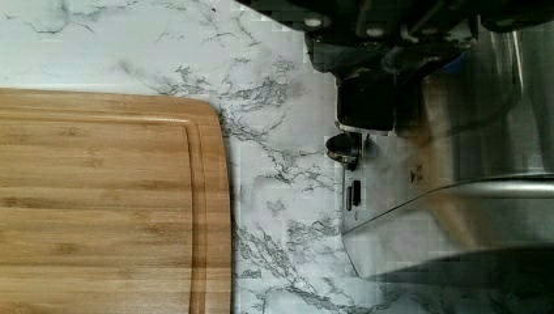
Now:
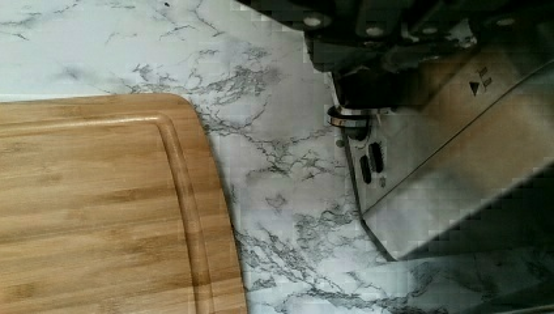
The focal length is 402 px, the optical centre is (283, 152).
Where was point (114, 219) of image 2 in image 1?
[139, 202]
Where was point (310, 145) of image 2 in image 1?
[315, 160]
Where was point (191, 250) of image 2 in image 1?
[195, 238]
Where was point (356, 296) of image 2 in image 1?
[327, 299]
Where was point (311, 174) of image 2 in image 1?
[311, 187]
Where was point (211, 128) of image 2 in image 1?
[231, 132]
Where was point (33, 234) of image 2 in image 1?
[77, 205]
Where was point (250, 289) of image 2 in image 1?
[239, 276]
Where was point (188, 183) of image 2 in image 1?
[202, 182]
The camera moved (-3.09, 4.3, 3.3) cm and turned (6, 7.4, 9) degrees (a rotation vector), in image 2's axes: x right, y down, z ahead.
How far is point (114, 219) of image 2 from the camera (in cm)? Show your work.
Same point in image 1: (139, 202)
Lens distortion: small
With the camera's turn undone = (139, 202) rotated by (-6, -7.4, -9) degrees = (87, 278)
Parallax in y = 278 - 219 = 59 px
Pixels from centre = 278 - 152 = 126 px
Depth = (focal length * move down - pixels from centre * move ahead) / parallax = (402 * 4.3 - 126 * 3.3) / 59 = (1728.6 - 415.8) / 59 = 1312.8 / 59 = 22.3 cm
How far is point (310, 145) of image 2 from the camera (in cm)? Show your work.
Same point in image 1: (315, 160)
Lens distortion: small
With the camera's turn undone = (315, 160) rotated by (-6, -7.4, -9) degrees = (267, 201)
Parallax in y = 201 - 145 = 56 px
Pixels from centre = 201 - 152 = 49 px
Depth = (focal length * move down - pixels from centre * move ahead) / parallax = (402 * 4.3 - 49 * 3.3) / 56 = (1728.6 - 161.7) / 56 = 1566.9 / 56 = 28.0 cm
